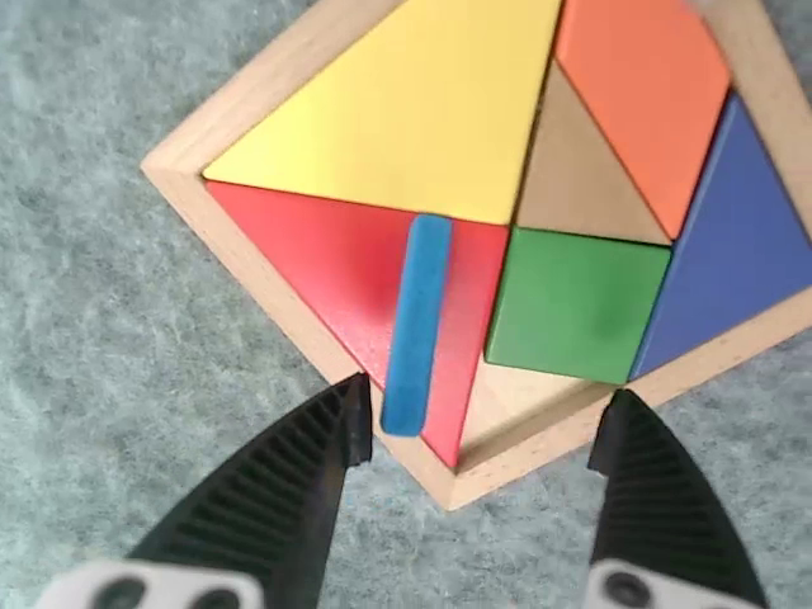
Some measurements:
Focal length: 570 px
To line the red triangle @ column 336, row 250 up vertically with the green square in the picture, must the red triangle @ column 336, row 250 slide to the right? Format: JSON -> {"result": "yes"}
If the two vertical halves of the frame changed places, would the green square be found to the right of the centre line? Format: JSON -> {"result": "no"}
Which direction, left or right, must x grow across the image so that the blue triangle @ column 742, row 250 gets a larger x than the red triangle @ column 336, row 250? Format: JSON -> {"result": "right"}
Starting at the yellow triangle @ column 415, row 121 in the picture, which direction, left or right, leads horizontally to the blue triangle @ column 742, row 250? Format: JSON -> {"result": "right"}
Viewing this photo on a small screen that starts at the top and scrolls down, which of the blue triangle @ column 742, row 250 or the yellow triangle @ column 415, row 121 comes into view last? Format: JSON -> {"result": "the blue triangle"}
Pulling a blind down over this picture from the top, which disappears first: the green square or the yellow triangle @ column 415, row 121? Format: JSON -> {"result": "the yellow triangle"}
